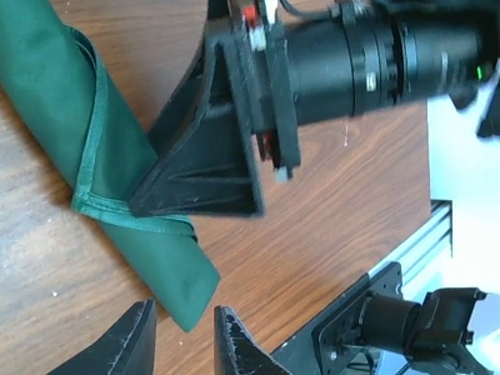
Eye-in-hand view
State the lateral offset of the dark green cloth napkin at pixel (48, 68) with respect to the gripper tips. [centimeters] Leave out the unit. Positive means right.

-7.7

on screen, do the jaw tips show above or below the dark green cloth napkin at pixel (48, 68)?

below

